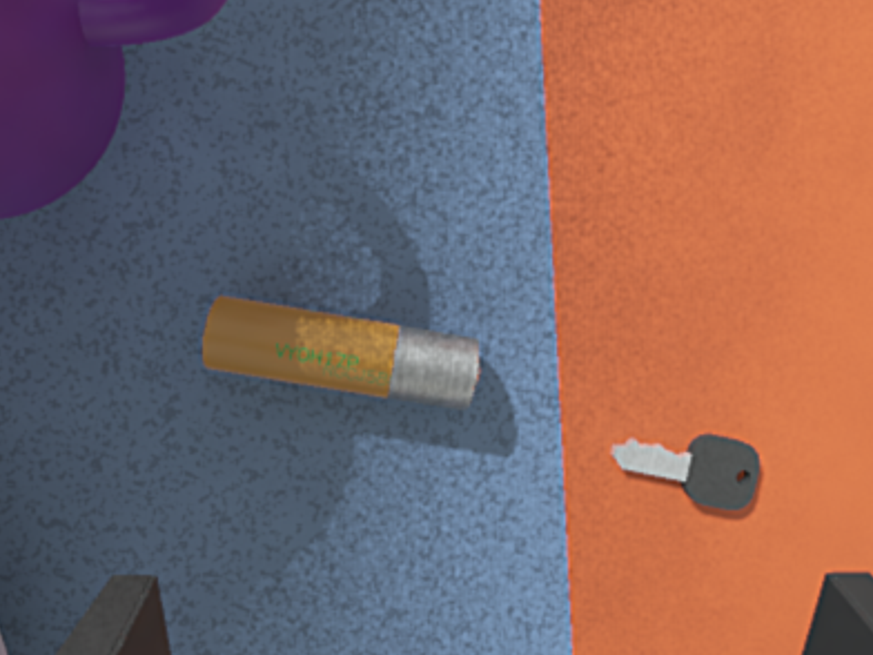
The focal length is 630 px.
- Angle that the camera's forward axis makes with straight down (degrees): 5 degrees
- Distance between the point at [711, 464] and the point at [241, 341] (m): 0.125 m
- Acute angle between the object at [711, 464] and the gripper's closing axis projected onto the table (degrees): 12 degrees
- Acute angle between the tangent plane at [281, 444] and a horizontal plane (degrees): 0 degrees
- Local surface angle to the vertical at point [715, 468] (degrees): 90 degrees
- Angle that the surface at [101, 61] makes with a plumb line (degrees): 2 degrees
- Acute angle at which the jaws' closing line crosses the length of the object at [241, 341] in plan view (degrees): 10 degrees
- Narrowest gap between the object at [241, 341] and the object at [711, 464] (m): 0.042 m
